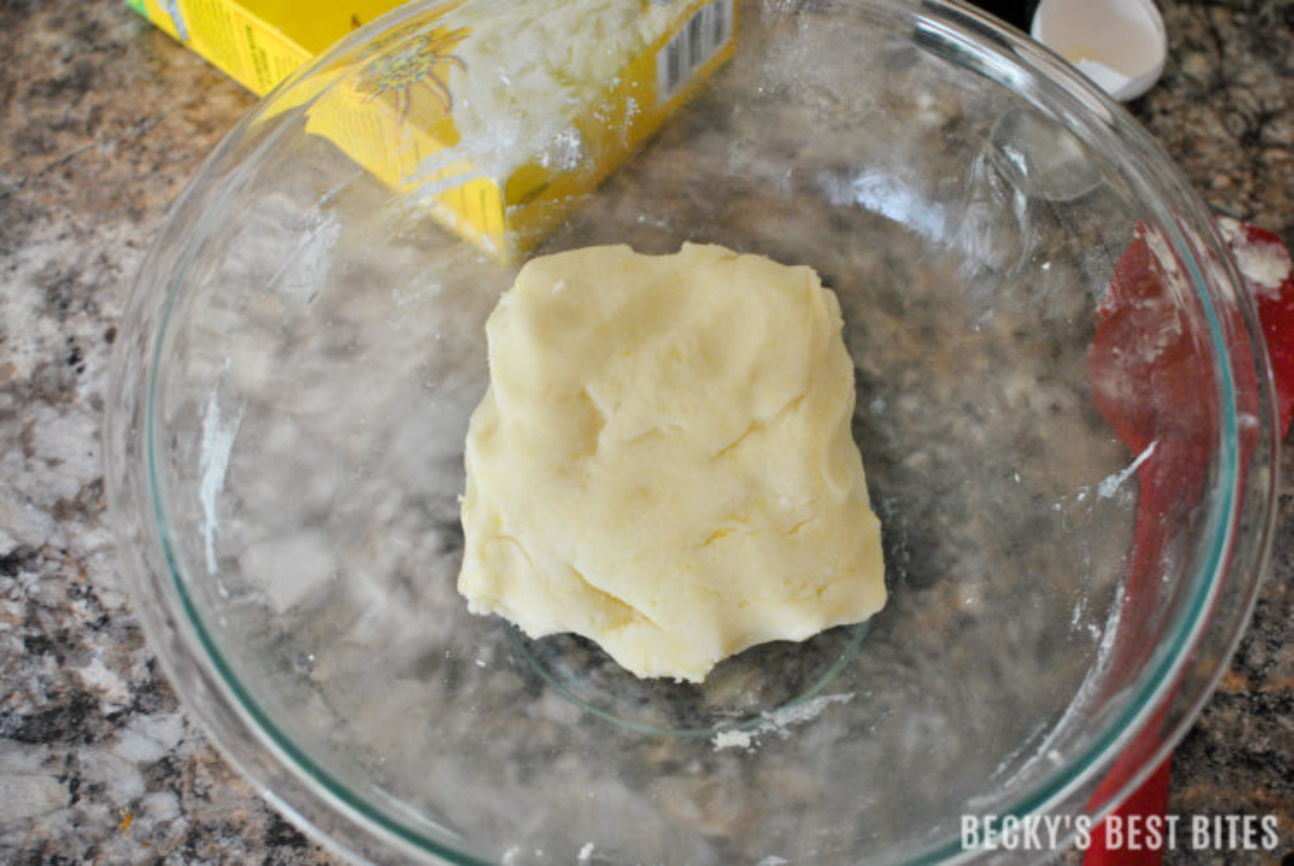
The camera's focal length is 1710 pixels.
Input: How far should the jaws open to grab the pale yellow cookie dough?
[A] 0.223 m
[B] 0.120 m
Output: [B]
